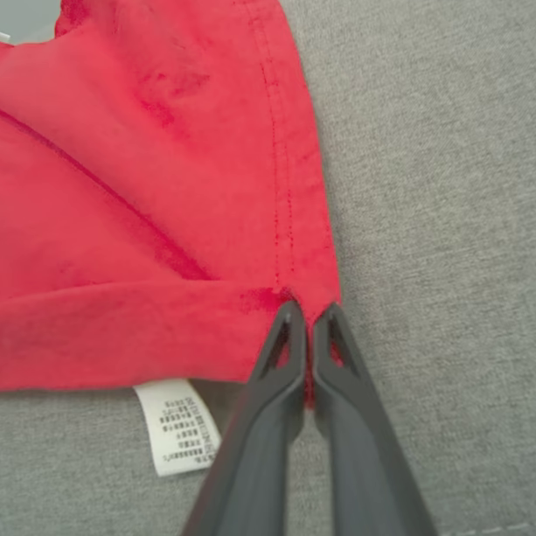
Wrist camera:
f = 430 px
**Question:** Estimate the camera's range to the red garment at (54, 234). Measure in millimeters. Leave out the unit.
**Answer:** 184

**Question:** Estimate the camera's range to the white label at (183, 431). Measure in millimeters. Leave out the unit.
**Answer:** 135

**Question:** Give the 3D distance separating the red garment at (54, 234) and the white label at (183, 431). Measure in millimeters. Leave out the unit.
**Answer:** 107

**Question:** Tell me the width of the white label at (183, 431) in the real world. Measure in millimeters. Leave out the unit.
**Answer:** 21

